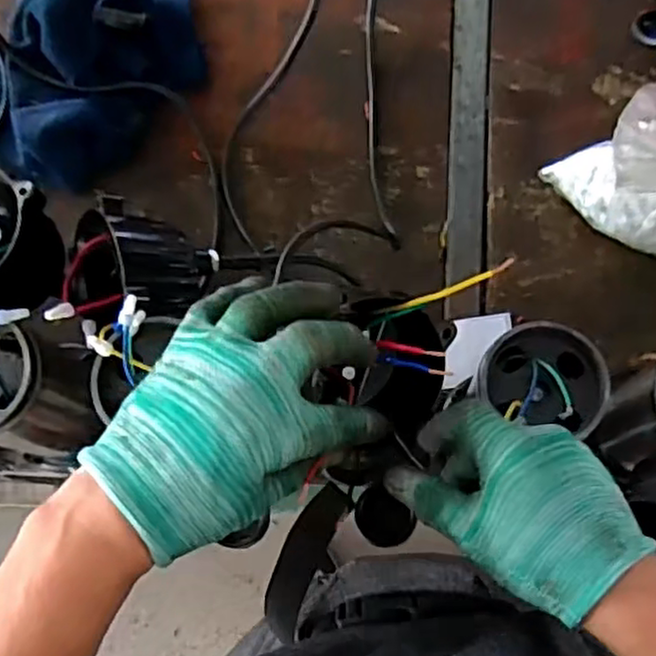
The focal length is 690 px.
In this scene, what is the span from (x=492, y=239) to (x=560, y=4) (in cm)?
24.4

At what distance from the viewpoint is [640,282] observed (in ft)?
2.173

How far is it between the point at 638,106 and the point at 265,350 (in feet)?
1.422

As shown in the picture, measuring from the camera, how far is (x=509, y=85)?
0.721 m

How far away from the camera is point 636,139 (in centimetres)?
57.9

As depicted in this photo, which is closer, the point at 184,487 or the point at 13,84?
the point at 184,487

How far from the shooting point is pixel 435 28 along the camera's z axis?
745 mm

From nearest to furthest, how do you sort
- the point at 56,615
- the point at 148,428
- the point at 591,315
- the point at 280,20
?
the point at 56,615 → the point at 148,428 → the point at 591,315 → the point at 280,20

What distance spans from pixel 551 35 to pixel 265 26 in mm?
276

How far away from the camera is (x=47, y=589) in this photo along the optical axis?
0.310 metres

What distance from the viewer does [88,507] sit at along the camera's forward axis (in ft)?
1.098

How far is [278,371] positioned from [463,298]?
14.43 inches

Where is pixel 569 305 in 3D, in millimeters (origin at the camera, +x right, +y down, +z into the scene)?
(234, -15, 668)

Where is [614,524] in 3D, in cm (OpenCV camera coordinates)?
(14.6, 10.0, 32.7)

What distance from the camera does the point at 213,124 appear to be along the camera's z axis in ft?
2.381

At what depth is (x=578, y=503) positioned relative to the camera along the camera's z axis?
32.6cm

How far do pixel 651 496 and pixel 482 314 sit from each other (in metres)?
0.230

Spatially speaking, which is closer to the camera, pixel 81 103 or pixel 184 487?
pixel 184 487

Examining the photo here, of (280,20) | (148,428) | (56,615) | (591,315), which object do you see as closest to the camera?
(56,615)

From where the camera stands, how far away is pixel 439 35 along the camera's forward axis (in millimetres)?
743

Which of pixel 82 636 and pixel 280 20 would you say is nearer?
pixel 82 636

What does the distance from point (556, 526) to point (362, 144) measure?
47.6cm

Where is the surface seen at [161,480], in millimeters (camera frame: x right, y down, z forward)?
(-78, 76, 328)
